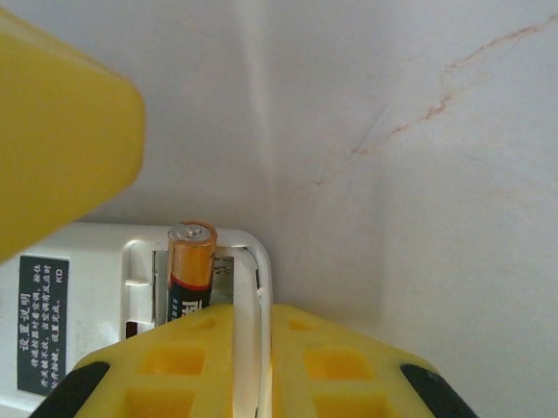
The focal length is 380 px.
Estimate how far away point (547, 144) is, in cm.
7.4
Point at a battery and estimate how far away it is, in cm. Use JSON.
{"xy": [193, 237], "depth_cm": 8.0}
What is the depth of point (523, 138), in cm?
7.6
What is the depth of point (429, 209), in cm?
8.2
